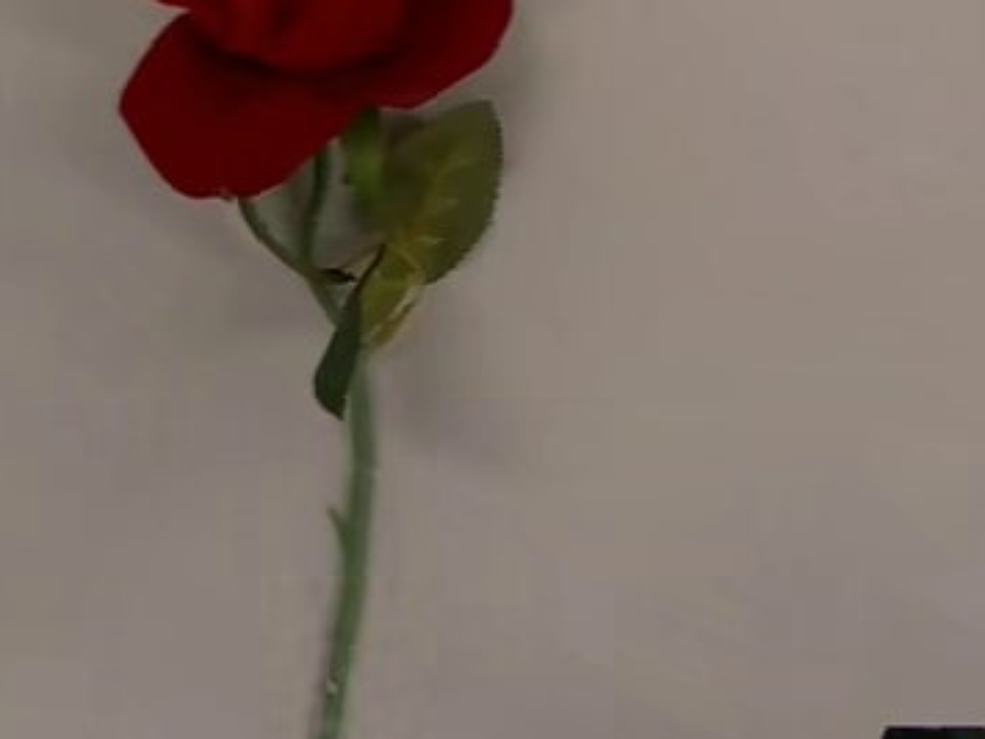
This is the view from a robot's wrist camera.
[request] I'd like the real length of the big dark green serrated leaf located at (441, 186), please.
[reply] That's around 0.041 meters.
[request] Can you estimate how wide the big dark green serrated leaf located at (441, 186) actually is?
[reply] 0.028 meters, roughly.
[request] Give me the depth of the big dark green serrated leaf located at (441, 186).
[reply] About 0.274 meters from the camera.
